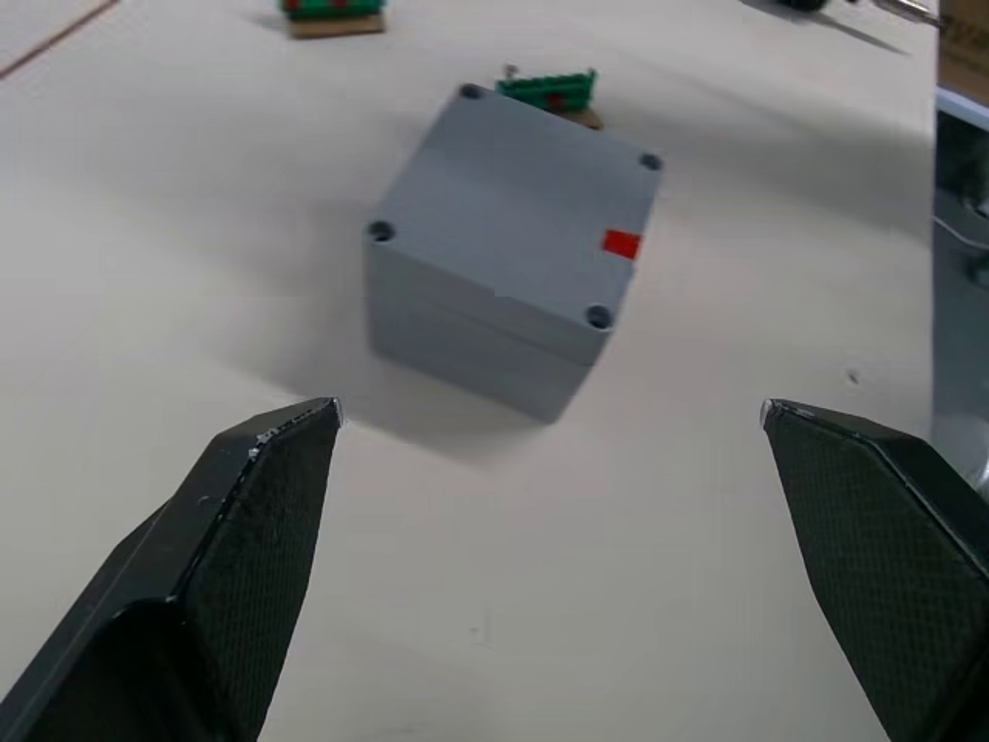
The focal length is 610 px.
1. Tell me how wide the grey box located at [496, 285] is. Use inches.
2.8
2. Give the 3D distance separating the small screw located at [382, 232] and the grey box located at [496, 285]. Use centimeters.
3.5
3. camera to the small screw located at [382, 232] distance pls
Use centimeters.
16.5
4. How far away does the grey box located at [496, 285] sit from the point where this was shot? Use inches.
6.3
